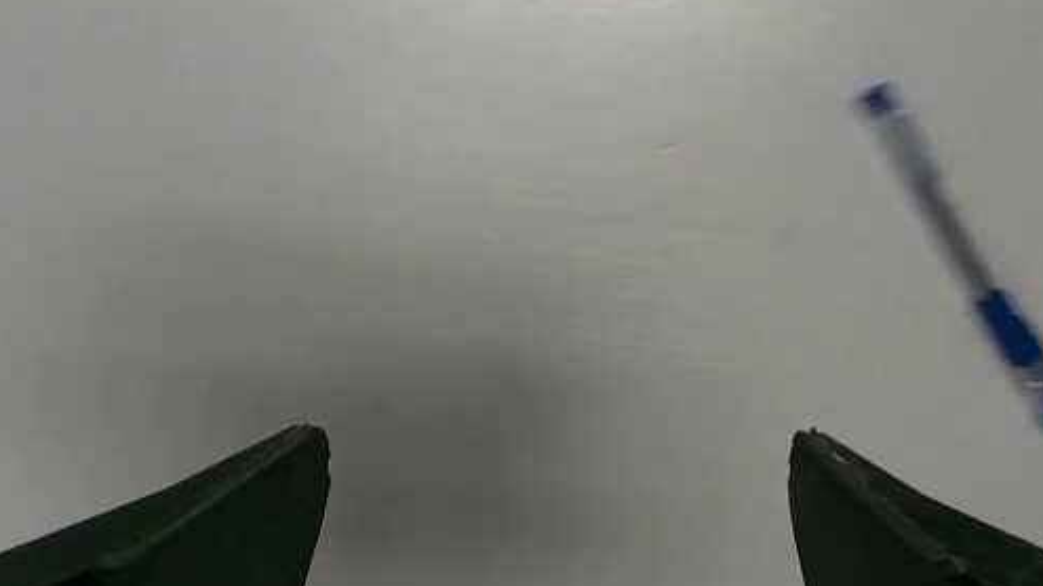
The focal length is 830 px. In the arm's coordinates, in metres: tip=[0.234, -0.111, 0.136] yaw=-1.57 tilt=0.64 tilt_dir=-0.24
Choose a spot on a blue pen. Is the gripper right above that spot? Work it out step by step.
Blue pen: pixel (1033, 367)
Going straight down, the gripper lands at: (504, 309)
Offset right in the image ≈ 0.188 m
Offset up in the image ≈ -0.026 m
Image right, in the arm's axes = (cos(yaw), sin(yaw)) = (cos(-1.57), sin(-1.57)) = (0.001, -1.000)
Image up, in the arm's axes = (-sin(yaw), cos(yaw)) = (1.000, 0.001)
Move = offset right × image right + offset up × image up = 0.188 × (0.001, -1.000) + (-0.026) × (1.000, 0.001) = (-0.026, -0.188) m
Target = tip + move = (0.234, -0.111) + (-0.026, -0.188) = (0.208, -0.299) m
Length of the move = √((-0.026)² + (-0.188)²) = 0.190 m
Lined up (within 0.02 m)? 0.190 ≥ 0.02, so no
